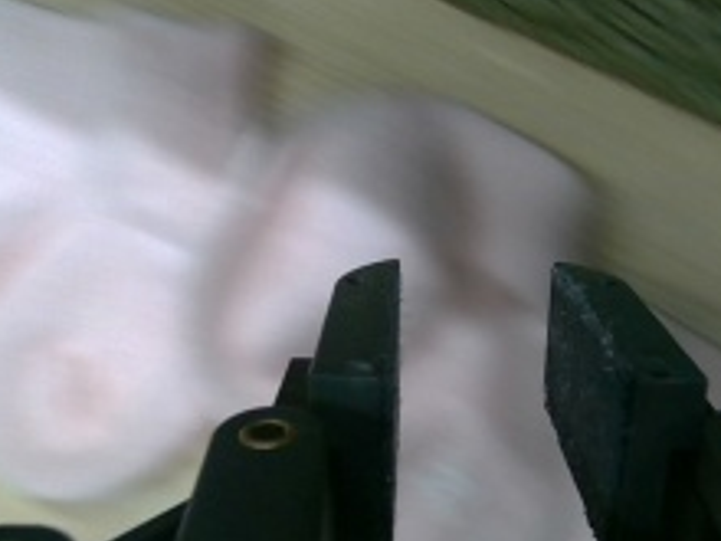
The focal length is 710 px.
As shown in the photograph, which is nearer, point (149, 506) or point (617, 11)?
point (617, 11)

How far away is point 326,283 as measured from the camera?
143 mm

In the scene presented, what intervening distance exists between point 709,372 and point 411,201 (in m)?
0.07

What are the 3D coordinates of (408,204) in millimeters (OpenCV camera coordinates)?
(10, -13, 144)

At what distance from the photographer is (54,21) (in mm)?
158

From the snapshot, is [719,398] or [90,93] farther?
[90,93]

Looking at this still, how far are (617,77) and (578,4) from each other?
0.90 inches

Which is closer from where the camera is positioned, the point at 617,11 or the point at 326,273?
the point at 617,11

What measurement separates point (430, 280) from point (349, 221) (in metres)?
0.02

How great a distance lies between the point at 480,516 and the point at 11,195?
0.379 ft

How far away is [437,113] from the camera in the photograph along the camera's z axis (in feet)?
0.48

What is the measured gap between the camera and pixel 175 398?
0.14 meters

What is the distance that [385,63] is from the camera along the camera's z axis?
14.8 centimetres

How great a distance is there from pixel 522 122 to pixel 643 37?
29 millimetres

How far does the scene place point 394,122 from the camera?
0.15 metres

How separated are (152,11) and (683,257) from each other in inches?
4.78

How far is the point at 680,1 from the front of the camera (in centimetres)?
10.9

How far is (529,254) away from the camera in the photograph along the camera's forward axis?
14.0 centimetres

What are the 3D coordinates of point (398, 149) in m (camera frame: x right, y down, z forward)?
(0.008, -0.025, 0.145)

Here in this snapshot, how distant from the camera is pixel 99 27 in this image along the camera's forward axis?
0.16 meters

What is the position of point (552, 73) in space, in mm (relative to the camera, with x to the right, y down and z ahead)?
(40, -40, 144)
